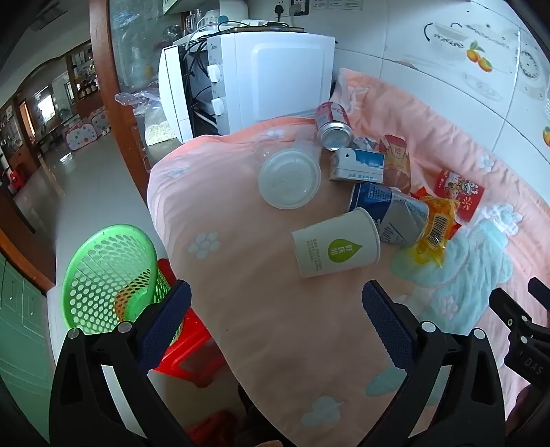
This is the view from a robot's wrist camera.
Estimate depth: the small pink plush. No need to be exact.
I can't tell, because I don't see any small pink plush.

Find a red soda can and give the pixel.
(x=333, y=126)

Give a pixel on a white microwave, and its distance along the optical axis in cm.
(x=268, y=76), 39 centimeters

